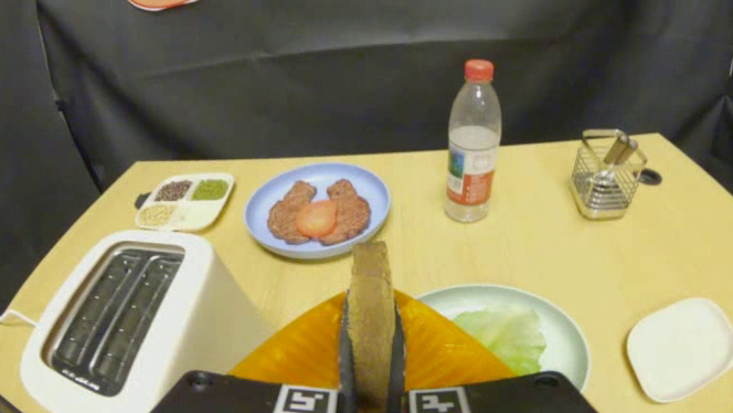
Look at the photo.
What depth would a depth sensor at the camera report for the pale green plate at (567,336)? Reply in plain English.
In this image, the depth of the pale green plate at (567,336) is roughly 272 mm.
What depth would a depth sensor at the camera report for the spot at pixel (272,147)? Reply in plain English.
In this image, the depth of the spot at pixel (272,147) is roughly 752 mm.
What depth would a depth sensor at the camera report for the wooden table at (553,246)? Reply in plain English.
In this image, the depth of the wooden table at (553,246) is roughly 403 mm.
What depth would a depth sensor at the camera report for the leafy greens at (508,336)? Reply in plain English.
In this image, the depth of the leafy greens at (508,336) is roughly 285 mm.
